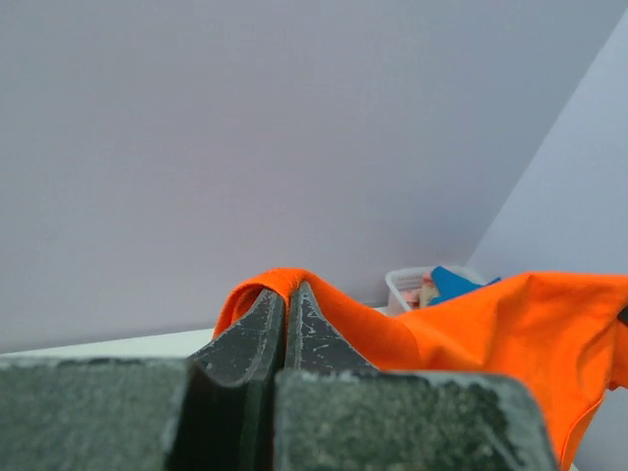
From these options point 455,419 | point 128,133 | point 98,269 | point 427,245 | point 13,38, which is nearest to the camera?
point 455,419

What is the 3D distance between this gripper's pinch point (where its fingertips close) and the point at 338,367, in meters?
0.074

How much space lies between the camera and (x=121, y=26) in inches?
18.36

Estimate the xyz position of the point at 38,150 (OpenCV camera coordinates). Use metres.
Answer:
(-0.337, -0.104, 0.511)

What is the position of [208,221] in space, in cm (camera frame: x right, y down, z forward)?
(-16.9, -2.3, 67.7)

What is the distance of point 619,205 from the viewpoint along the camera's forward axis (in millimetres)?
759

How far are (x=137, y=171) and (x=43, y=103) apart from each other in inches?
5.34

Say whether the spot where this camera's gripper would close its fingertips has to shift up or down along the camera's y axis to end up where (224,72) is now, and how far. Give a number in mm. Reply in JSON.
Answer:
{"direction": "up", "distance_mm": 228}

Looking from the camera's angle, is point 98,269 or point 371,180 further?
point 371,180

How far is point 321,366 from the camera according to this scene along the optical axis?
0.250ft

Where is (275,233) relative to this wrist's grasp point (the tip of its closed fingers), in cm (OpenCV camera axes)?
(-6.1, -2.3, 60.3)

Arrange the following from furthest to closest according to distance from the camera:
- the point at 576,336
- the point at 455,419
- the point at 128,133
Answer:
1. the point at 128,133
2. the point at 576,336
3. the point at 455,419

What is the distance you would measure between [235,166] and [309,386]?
0.626 m

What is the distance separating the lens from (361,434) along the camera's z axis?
3.1 centimetres

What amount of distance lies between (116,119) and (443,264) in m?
0.788

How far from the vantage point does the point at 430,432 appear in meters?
0.031

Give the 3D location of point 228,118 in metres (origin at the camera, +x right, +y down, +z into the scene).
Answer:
(-0.119, -0.162, 0.585)

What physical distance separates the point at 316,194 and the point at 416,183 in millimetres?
212

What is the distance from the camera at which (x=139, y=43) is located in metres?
0.484

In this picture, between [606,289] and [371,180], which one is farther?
[371,180]

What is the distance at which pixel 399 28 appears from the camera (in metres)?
0.605

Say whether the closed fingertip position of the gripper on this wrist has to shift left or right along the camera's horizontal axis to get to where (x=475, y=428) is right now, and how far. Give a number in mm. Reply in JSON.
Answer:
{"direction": "right", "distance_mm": 19}

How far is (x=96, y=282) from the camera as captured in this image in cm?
66.2

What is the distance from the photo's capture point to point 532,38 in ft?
2.347

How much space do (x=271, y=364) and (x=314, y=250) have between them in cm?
74.4

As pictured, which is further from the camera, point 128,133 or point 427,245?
point 427,245

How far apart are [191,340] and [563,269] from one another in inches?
29.07
